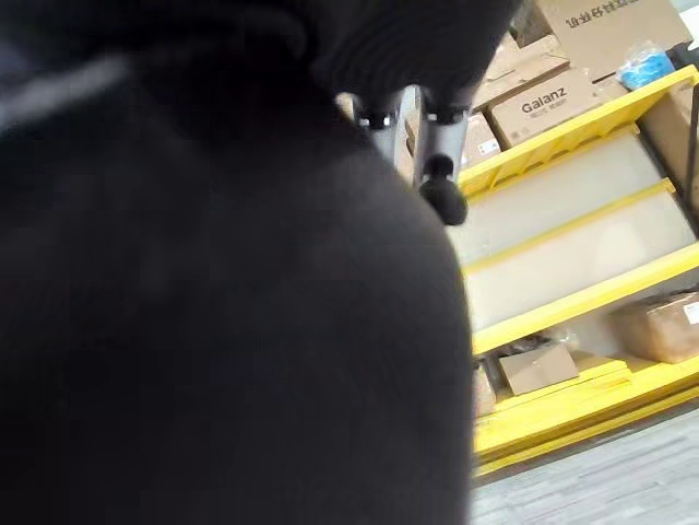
[INFO] estimated 3D distance, pixel (346, 222) to pixel (255, 148): 2.3 cm
[INFO] estimated depth of pixel (333, 133): 6.6 cm
[INFO] distance from camera to pixel (165, 457): 6.3 cm
[INFO] pixel (255, 148) camera distance: 6.6 cm
[INFO] pixel (333, 133) to pixel (165, 457) straight line: 6.8 cm
[INFO] direct distance pixel (409, 318)–pixel (186, 284): 4.7 cm
[INFO] pixel (186, 284) depth (from camera): 7.4 cm
[INFO] pixel (409, 318) camera depth: 6.6 cm
